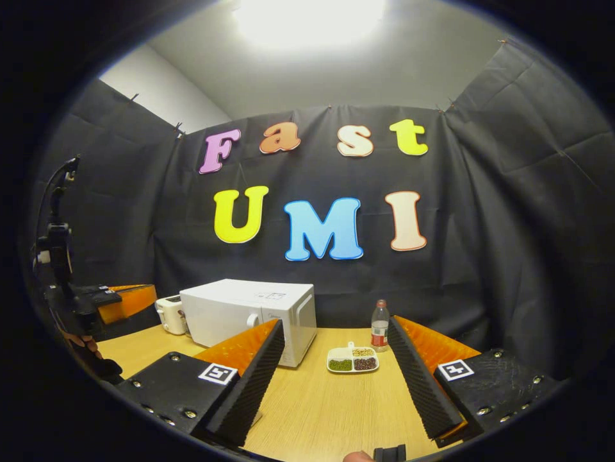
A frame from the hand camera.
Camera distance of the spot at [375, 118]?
95.4 cm
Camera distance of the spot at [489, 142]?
54.8 cm
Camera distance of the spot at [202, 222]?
105.3 cm
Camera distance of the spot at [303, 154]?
99.2 cm
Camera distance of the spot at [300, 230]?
93.1 cm
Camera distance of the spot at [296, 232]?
93.4 cm
